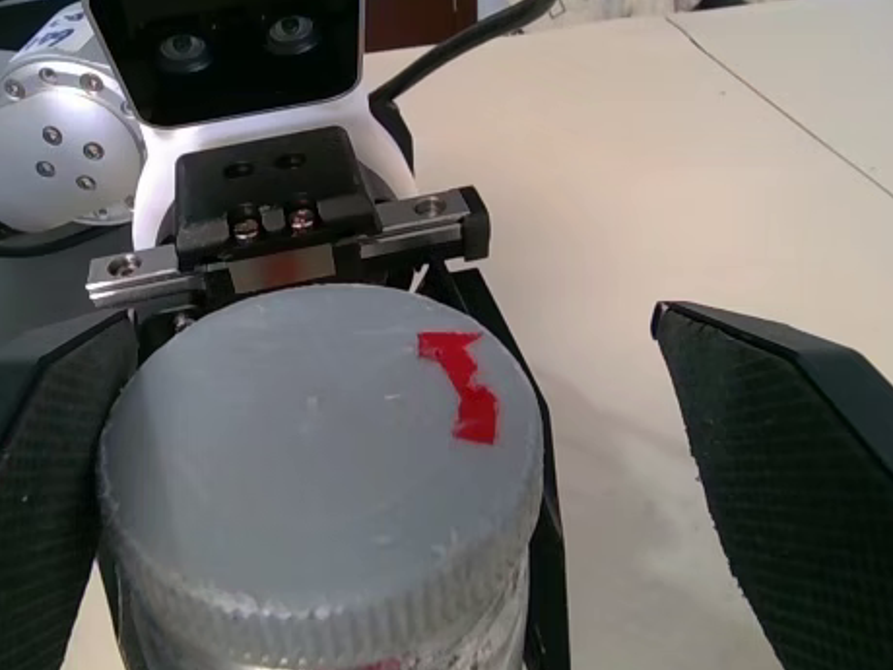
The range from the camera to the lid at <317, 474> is 76 mm.
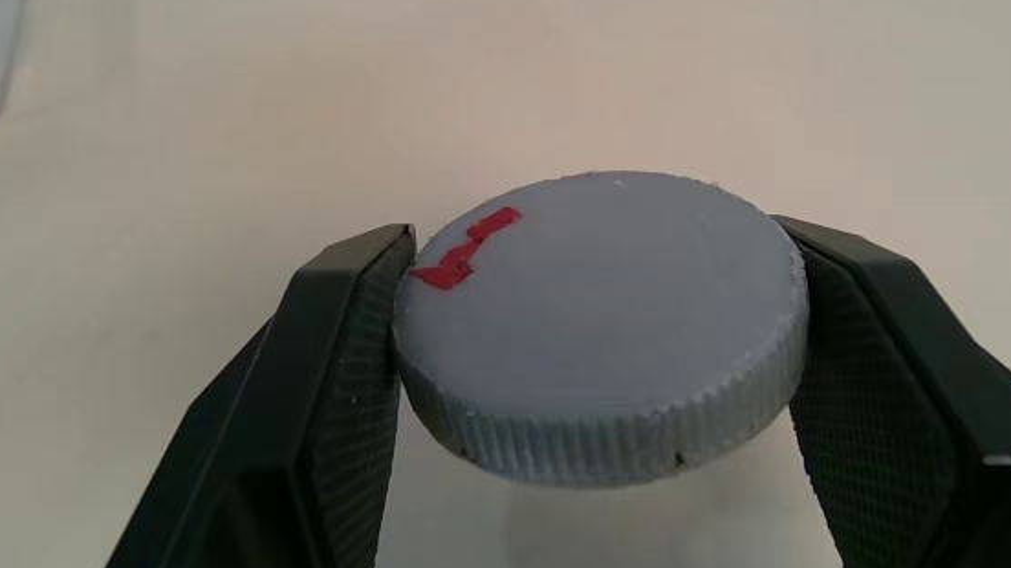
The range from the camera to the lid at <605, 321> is 77 mm.
